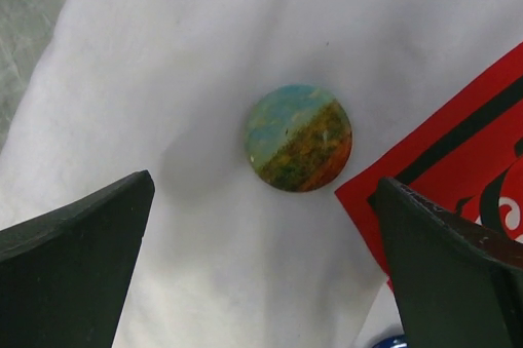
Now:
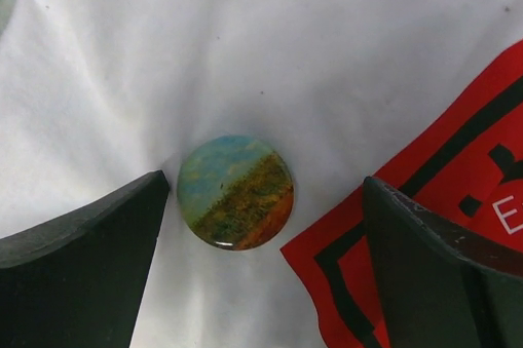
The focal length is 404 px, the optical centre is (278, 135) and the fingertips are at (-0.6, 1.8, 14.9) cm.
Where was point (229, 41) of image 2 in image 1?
out of view
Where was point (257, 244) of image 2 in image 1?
[318, 186]
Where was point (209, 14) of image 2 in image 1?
out of view
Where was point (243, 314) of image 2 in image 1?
[302, 252]
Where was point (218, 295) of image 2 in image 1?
[279, 233]
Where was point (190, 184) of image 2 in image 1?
[257, 130]
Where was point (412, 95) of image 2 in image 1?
[468, 47]
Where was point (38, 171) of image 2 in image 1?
[98, 115]
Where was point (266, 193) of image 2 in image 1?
[328, 138]
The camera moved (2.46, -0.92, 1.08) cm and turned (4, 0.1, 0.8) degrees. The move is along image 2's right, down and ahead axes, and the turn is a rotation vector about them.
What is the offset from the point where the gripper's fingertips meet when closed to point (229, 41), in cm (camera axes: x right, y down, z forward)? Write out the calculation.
In image 1: out of view, so can't triangulate
Depth ~ 14.7 cm
Right of the camera = (x - centre x) * depth / focal length = (229 - 278) * 14.7 / 404 = -1.8 cm
Down from the camera = (y - centre y) * depth / focal length = (41 - 135) * 14.7 / 404 = -3.4 cm
From the fingertips = (right, down, depth) - fingertips = (-1.8, -3.4, 14.7) - (-0.6, 1.8, 14.9) = (-1.2, -5.2, -0.2) cm
If I closed now, would that point be between the fingertips? no
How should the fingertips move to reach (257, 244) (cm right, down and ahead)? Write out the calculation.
In image 1: (318, 186)
Lens distortion: small
Without the rotation = (318, 186) rotated by (-4, -0.1, -0.8) degrees = (319, 214)
Disparity in x = 319 - 257 = 62 px
Pixels from centre = 319 - 278 = 41 px
Depth = (focal length * move right - pixels from centre * move ahead) / disparity = (404 * 2.46 - 41 * 1.08) / 62 = (993.84 - 44.28) / 62 = 949.56 / 62 = 15.3 cm
Right of the camera = (x - centre x) * depth / focal length = (257 - 278) * 15.3 / 404 = -0.8 cm
Down from the camera = (y - centre y) * depth / focal length = (244 - 135) * 15.3 / 404 = 4.1 cm
From the fingertips = (right, down, depth) - fingertips = (-0.8, 4.1, 15.3) - (-0.6, 1.8, 14.9) = (-0.2, 2.3, 0.4) cm
If I closed now, would that point be between the fingertips? maybe
